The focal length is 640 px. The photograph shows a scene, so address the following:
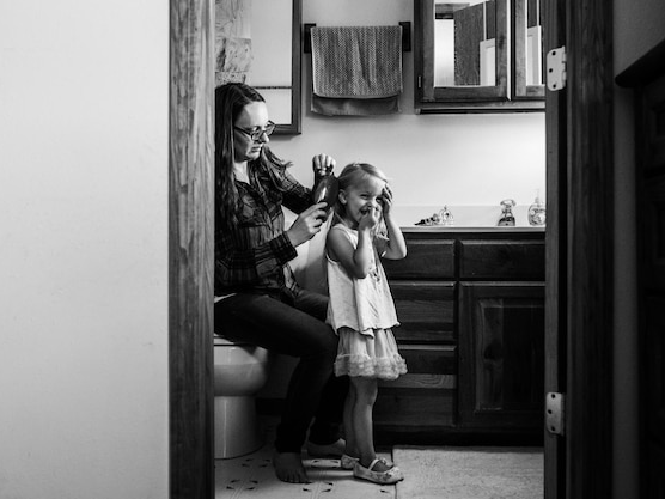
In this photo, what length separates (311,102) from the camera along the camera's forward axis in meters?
2.68

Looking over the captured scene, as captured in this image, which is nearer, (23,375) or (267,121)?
(23,375)

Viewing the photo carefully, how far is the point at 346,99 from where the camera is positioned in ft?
8.71

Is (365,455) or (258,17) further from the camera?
(258,17)

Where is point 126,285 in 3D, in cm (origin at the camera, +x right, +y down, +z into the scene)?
(-39, 7, 123)

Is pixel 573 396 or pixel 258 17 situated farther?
pixel 258 17

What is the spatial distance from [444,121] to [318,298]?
3.26ft

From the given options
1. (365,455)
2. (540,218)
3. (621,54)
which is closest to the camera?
(621,54)

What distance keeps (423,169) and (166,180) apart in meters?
1.64

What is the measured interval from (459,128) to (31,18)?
1.82m

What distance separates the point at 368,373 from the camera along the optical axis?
72.5 inches

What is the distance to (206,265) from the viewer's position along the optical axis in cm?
124

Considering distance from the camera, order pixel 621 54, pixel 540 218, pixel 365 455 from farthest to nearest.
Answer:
1. pixel 540 218
2. pixel 365 455
3. pixel 621 54

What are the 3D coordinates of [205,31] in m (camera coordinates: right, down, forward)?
(-0.24, -0.41, 1.23)

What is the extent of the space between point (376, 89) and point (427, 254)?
81 centimetres

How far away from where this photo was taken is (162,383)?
123 cm

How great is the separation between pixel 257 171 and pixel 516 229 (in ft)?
2.97

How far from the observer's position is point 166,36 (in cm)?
122

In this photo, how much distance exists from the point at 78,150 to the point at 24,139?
0.36 ft

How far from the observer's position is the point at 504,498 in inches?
69.8

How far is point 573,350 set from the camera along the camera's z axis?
1.20 m

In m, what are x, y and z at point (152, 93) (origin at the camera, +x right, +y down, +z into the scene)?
(-0.34, -0.30, 1.22)

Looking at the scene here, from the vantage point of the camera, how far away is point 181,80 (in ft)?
3.96
